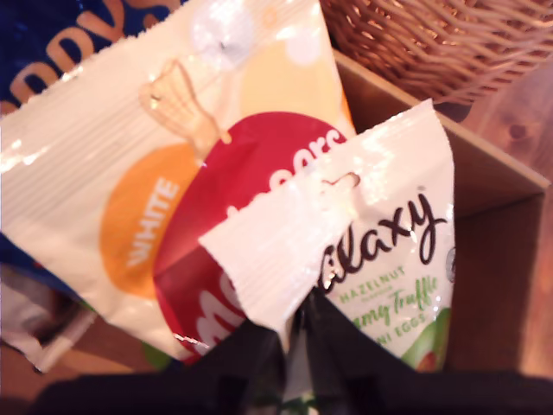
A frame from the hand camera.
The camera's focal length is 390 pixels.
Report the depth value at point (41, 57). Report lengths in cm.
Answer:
Somewhere near 9.5 centimeters.
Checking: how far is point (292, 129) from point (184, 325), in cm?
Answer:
About 7.0 centimeters apart.
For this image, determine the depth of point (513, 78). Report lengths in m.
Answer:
It's about 0.211 meters away.
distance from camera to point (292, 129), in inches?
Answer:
5.1 inches, roughly.
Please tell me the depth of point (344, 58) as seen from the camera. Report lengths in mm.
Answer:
Roughly 159 millimeters.
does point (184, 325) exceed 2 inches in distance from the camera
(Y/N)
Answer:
Y
